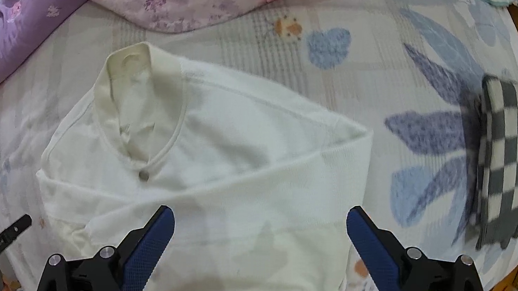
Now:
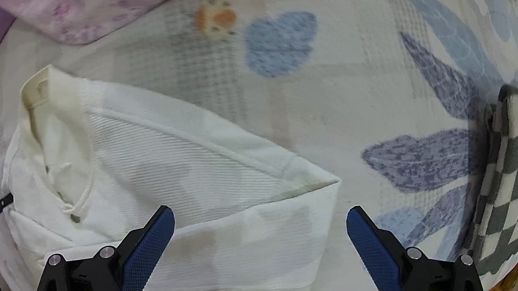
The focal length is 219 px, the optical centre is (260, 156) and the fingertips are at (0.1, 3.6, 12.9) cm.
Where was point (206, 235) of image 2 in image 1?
[276, 176]
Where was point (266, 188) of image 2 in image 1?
[324, 138]
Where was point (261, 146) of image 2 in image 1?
[319, 109]
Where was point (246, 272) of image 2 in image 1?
[305, 210]
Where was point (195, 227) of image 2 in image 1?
[268, 168]
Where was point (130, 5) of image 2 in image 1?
[227, 9]
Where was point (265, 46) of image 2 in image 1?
[320, 49]
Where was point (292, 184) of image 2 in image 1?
[342, 135]
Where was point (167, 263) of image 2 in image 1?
[238, 204]
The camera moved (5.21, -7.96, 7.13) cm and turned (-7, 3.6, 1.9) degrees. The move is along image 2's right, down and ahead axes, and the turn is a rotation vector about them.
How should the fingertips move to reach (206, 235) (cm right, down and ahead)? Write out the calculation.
Same point in image 1: (276, 176)
Lens distortion: small
Corrected for the turn = (276, 176) rotated by (7, -3.6, -1.9) degrees = (262, 149)
Disparity in y = 149 − 235 = -86 px
Pixels from centre = 149 − 156 = -7 px
Depth = (focal length × move down − pixels from centre × move ahead) ÷ disparity = (219 × (-7.96) − (-7) × 7.13) ÷ (-86) = (-1743.24 − (-49.91)) ÷ (-86) = -1693.33 ÷ (-86) = 19.7 cm
Right of the camera ≈ -5.2 cm
Down from the camera ≈ 7.5 cm
Offset = (right, down, depth) − fingertips = (-5.2, 7.5, 19.7) − (0.1, 3.6, 12.9) = (-5.3, 3.9, 6.8) cm
Would closing now pinch that exact spot? no
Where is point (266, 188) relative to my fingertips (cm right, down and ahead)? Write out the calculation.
Same point in image 1: (324, 138)
Lens distortion: small
Corrected for the turn = (324, 138) rotated by (7, -3.6, -1.9) degrees = (309, 109)
Disparity in y = 109 − 188 = -79 px
Pixels from centre = 109 − 156 = -47 px
Depth = (focal length × move down − pixels from centre × move ahead) ÷ disparity = (219 × (-7.96) − (-47) × 7.13) ÷ (-79) = (-1743.24 − (-335.11)) ÷ (-79) = -1408.13 ÷ (-79) = 17.8 cm
Right of the camera = (x − centre x) × depth ÷ focal length = (266 − 260) × 17.8 ÷ 219 = 0.5 cm
Down from the camera = (y − centre y) × depth ÷ focal length = (188 − 156) × 17.8 ÷ 219 = 2.6 cm
Offset = (right, down, depth) − fingertips = (0.5, 2.6, 17.8) − (0.1, 3.6, 12.9) = (0.4, -1.0, 4.9) cm
Would closing now pinch that exact spot? no
